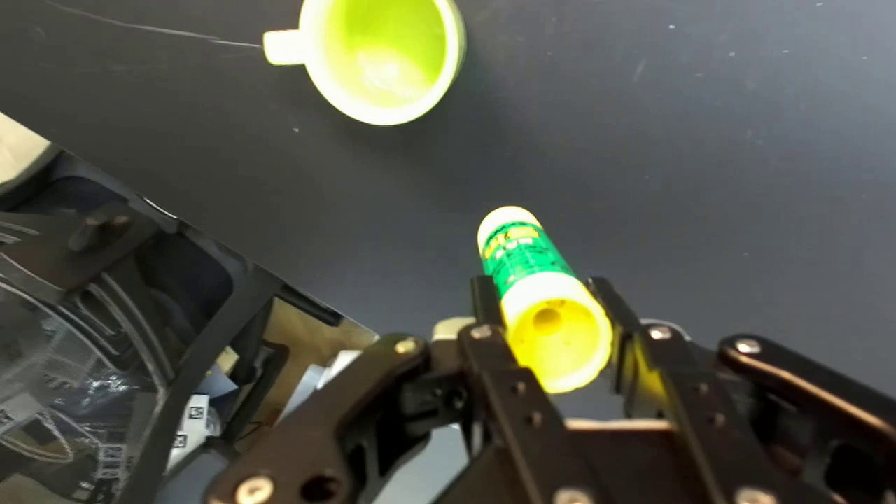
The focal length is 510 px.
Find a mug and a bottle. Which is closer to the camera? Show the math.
Mug: pixel (378, 47), depth ~ 36.6 cm
Bottle: pixel (555, 317), depth ~ 15.8 cm
Comparison: 15.8 < 36.6
Closer to the camera: bottle
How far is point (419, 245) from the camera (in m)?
0.433
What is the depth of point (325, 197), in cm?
42.3
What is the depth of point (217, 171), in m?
0.423
